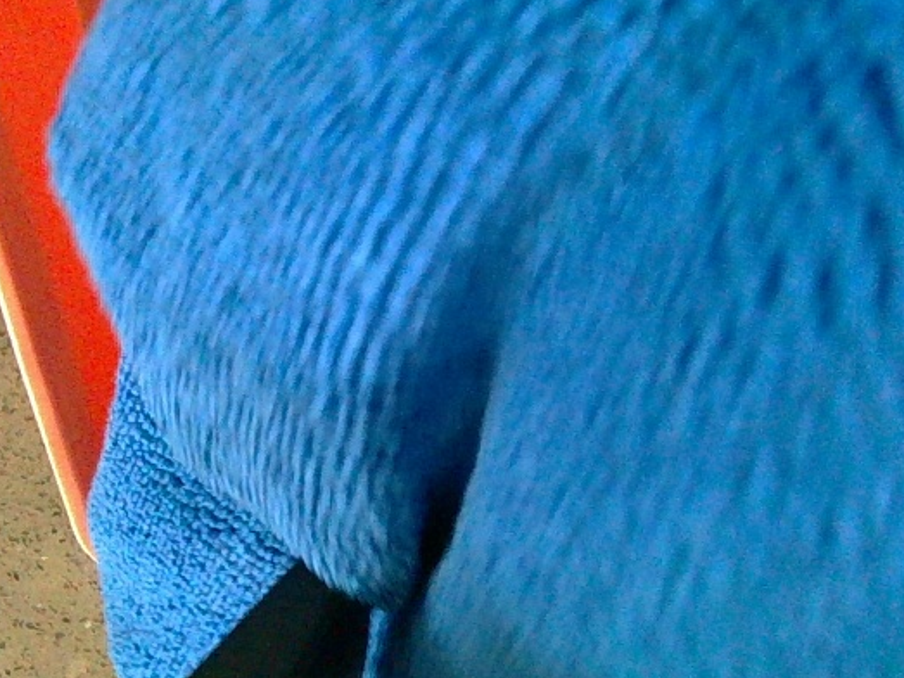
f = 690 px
**Question:** The gripper needs to line up with the blue towel at (432, 376); what side-to-side move does that take?
**Answer:** For the fingers to line up with the blue towel at (432, 376), the hand should shift 1 cm to the left.

**Question:** How far is the blue towel at (432, 376) displaced vertically from the end effector's aim, in the end effector frame?
**Answer:** The end-effector-frame vertical offset from the gripper line to the blue towel at (432, 376) comes out to 4 cm up.

